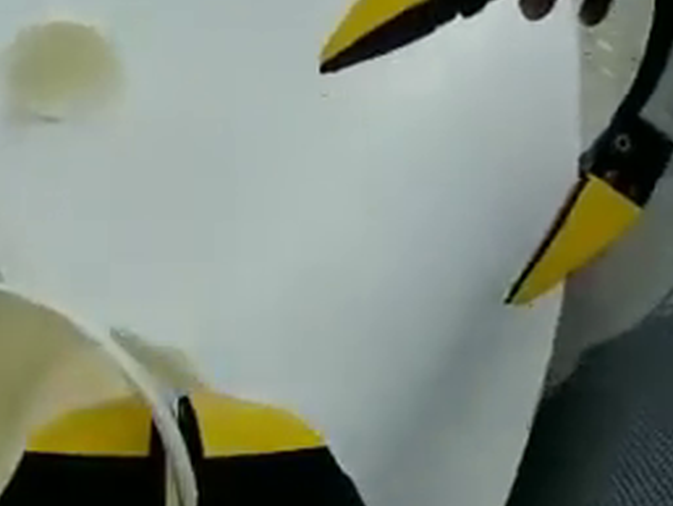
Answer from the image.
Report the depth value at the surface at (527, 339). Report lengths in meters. 0.304 meters
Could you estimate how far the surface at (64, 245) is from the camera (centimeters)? 27.6 centimeters
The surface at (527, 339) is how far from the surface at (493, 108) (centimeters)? 17.5 centimeters
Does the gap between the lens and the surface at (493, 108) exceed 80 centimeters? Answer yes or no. No
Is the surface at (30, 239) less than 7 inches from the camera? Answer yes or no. No
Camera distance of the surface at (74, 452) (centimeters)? 8.4 centimeters
